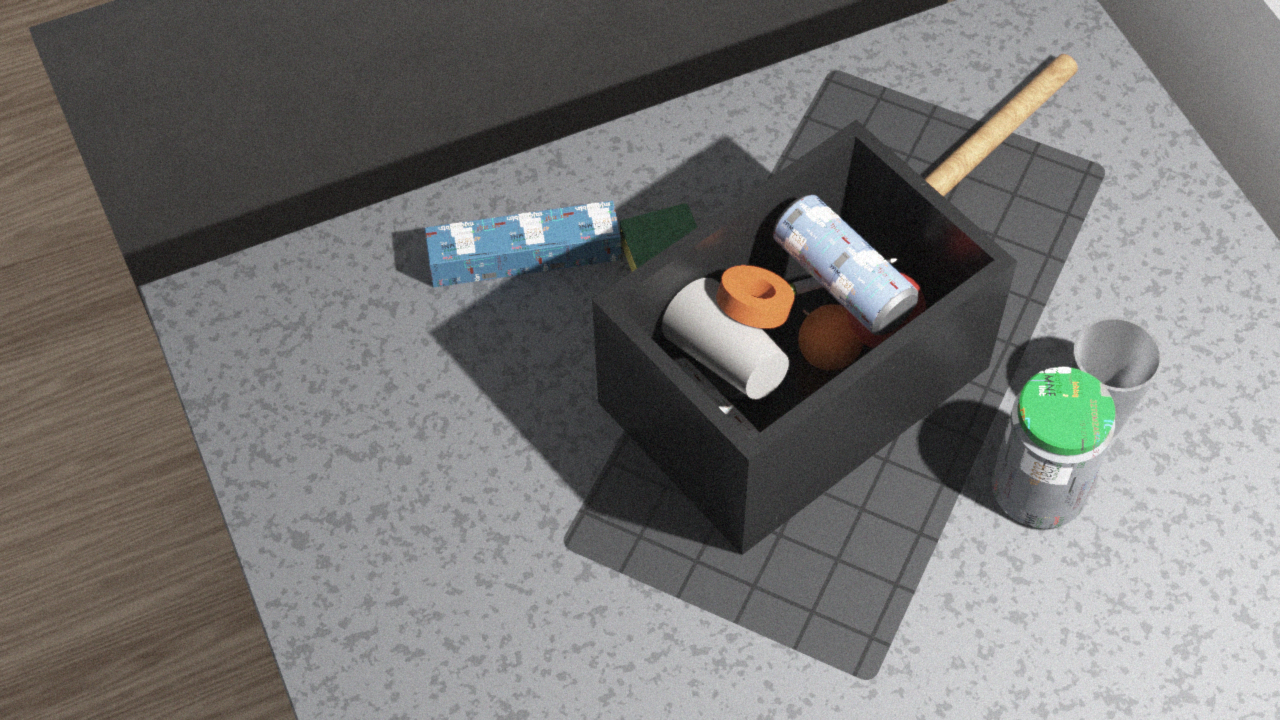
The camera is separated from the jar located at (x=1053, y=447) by five feet.
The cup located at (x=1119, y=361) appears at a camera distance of six feet.
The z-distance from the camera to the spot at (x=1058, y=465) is five feet.
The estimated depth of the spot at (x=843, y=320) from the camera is six feet.
